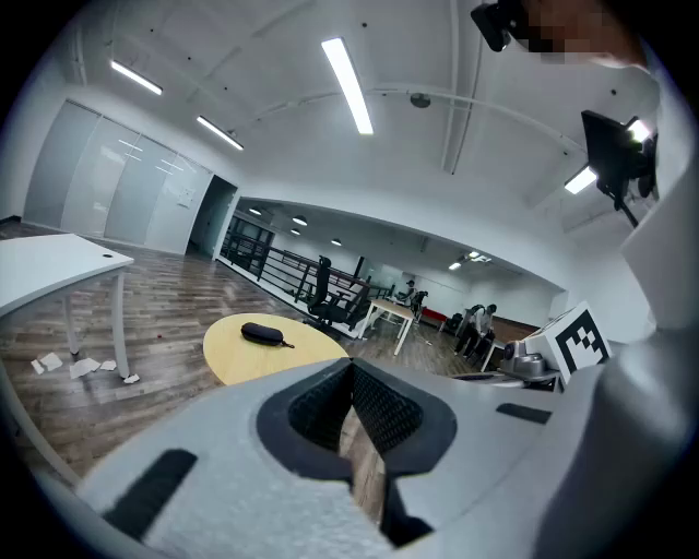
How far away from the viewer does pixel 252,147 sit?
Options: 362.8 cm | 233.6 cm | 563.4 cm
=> 362.8 cm
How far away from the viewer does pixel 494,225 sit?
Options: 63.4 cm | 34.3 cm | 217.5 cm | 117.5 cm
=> 217.5 cm
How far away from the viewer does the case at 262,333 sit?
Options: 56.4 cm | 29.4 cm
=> 56.4 cm
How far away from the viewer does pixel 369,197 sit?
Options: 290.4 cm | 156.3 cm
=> 290.4 cm
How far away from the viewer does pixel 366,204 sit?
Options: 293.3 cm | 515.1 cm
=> 293.3 cm
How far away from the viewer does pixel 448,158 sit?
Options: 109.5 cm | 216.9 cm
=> 216.9 cm
